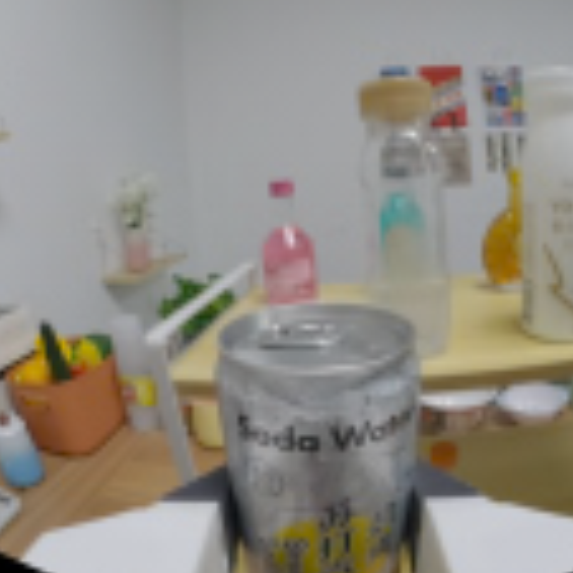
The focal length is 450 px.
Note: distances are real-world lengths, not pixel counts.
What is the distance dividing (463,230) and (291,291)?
1800mm

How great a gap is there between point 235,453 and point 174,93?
2131 millimetres

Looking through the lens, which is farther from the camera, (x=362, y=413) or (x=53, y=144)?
(x=53, y=144)

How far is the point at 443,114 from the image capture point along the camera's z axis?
1.80 m

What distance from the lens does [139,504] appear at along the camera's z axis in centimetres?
56.8

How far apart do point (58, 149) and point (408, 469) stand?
133.4cm

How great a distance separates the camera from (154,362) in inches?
8.84

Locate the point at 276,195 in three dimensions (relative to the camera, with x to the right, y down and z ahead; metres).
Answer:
(-0.008, -0.069, 0.334)

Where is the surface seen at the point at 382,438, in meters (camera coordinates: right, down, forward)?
(0.020, 0.034, 0.091)

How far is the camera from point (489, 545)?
0.07 meters

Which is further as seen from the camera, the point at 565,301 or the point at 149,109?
the point at 149,109

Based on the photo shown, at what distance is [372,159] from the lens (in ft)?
0.68

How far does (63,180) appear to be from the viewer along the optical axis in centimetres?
118.0

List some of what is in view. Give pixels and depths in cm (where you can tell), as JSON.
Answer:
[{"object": "pale wooden shelf", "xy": [504, 352], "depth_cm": 21.2}, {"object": "white bottle", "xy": [560, 210], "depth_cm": 18.8}, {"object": "pink-capped bottle", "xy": [286, 251], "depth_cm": 33.2}, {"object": "silver soda water can", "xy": [321, 469]}]

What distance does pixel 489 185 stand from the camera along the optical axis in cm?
183.8

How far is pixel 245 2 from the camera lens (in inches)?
72.76

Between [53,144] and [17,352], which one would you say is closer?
[17,352]

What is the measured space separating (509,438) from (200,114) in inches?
79.91
